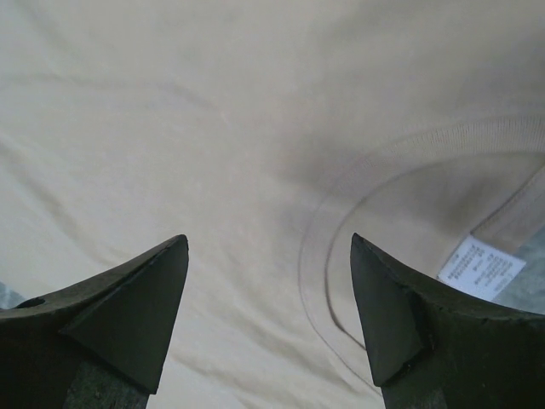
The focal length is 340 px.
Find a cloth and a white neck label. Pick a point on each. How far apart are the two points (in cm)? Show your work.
Cloth: at (266, 129), depth ~ 19.4 cm
White neck label: at (479, 270), depth ~ 18.6 cm
Offset across the image ~ 14.4 cm
Depth offset = 19.4 - 18.6 = 0.8 cm
Straight-line distance = sqrt(offset across the image**2 + depth offset**2) = sqrt(14.4**2 + 0.8**2) = 14.4 cm
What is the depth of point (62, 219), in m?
0.276
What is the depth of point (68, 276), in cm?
30.3
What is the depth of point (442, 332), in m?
0.064
